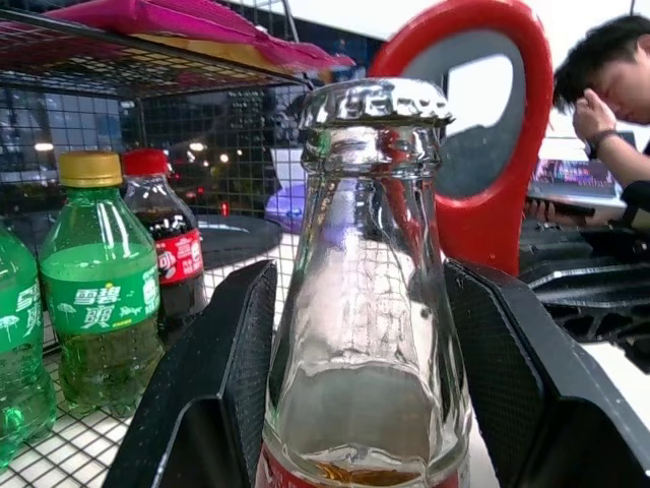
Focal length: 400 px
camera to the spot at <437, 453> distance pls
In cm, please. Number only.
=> 8.4
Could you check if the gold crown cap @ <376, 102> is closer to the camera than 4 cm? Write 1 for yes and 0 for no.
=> 0
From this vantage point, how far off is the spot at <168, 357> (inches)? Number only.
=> 2.6
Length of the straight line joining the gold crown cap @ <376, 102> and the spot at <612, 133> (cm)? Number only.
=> 97.5
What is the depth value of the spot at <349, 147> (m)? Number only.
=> 0.084
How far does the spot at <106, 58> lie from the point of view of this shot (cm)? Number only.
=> 21.1
